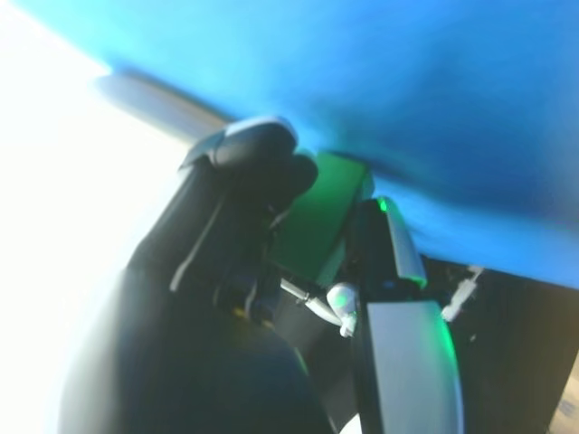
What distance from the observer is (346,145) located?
11.8cm

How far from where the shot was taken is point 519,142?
58 mm

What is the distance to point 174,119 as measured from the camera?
0.16m

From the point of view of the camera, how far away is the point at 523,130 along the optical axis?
5.4 centimetres

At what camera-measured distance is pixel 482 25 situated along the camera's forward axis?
0.04 m

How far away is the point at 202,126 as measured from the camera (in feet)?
0.53
